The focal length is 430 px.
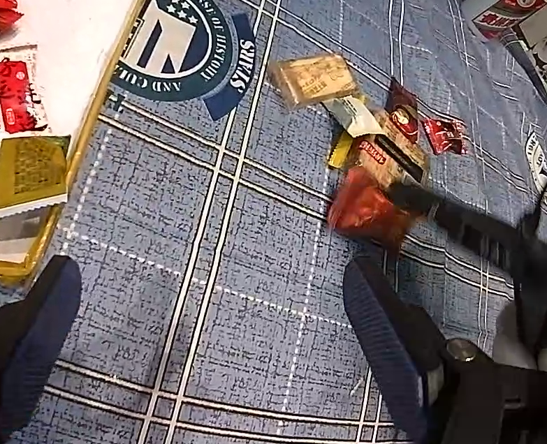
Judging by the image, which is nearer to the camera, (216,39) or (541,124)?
(216,39)

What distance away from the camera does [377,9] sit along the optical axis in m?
0.432

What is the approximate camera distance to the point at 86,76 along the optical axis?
0.756ft

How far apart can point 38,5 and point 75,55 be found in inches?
1.84

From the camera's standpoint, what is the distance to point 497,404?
0.217 ft

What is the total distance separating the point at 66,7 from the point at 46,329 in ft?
0.764

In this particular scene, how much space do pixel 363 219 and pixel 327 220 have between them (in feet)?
0.087

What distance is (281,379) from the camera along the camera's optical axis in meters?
0.263

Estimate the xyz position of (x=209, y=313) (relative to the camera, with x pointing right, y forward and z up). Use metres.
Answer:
(-0.036, 0.247, -0.054)

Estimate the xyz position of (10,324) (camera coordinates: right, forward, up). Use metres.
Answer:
(-0.056, 0.080, -0.025)

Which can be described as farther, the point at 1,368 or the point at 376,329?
the point at 376,329

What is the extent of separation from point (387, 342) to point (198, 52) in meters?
0.255

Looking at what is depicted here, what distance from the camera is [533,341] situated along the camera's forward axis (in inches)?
8.37

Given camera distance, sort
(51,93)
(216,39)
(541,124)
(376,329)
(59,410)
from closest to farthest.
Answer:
(376,329) → (59,410) → (51,93) → (216,39) → (541,124)

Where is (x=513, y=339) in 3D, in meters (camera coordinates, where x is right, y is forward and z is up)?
(0.149, 0.229, -0.077)

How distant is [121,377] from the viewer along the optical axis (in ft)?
0.688

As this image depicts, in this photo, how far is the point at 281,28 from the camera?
33.5 cm

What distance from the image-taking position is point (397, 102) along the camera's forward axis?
37.3 cm

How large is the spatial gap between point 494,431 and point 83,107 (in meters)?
0.243

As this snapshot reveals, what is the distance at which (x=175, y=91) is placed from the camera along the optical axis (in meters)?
0.266

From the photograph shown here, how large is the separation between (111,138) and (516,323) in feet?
0.881

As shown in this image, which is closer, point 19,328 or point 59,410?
point 19,328

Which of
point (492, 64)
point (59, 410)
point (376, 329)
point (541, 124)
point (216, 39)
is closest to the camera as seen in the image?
point (376, 329)
